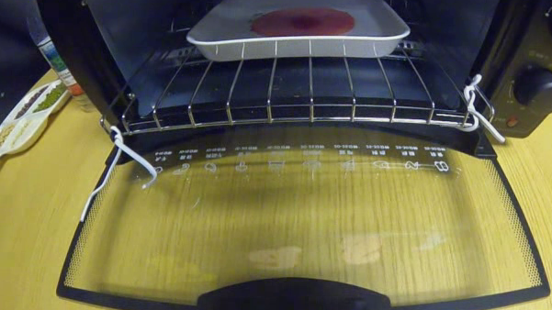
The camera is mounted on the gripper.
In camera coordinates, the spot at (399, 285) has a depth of 0.13 meters.
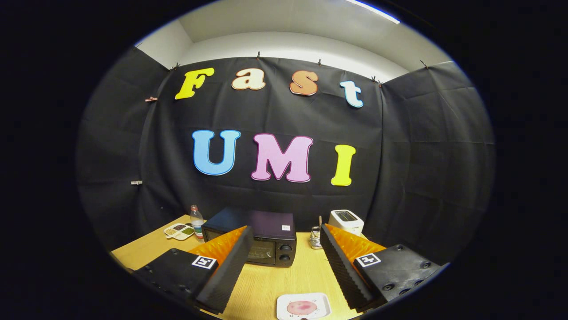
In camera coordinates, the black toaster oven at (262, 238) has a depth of 0.42 meters.
